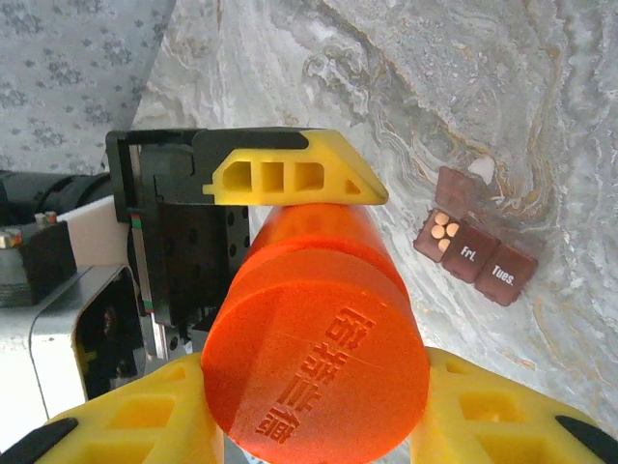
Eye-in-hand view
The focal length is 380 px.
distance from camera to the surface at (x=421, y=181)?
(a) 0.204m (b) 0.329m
(b) 0.329m
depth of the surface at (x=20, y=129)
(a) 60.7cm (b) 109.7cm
(a) 60.7cm
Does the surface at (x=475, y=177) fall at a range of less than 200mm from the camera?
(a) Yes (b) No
(b) No
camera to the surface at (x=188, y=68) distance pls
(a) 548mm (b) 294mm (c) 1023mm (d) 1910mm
(a) 548mm
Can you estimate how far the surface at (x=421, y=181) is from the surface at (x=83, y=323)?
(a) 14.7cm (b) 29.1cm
(b) 29.1cm
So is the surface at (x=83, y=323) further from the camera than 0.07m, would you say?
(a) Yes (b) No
(a) Yes
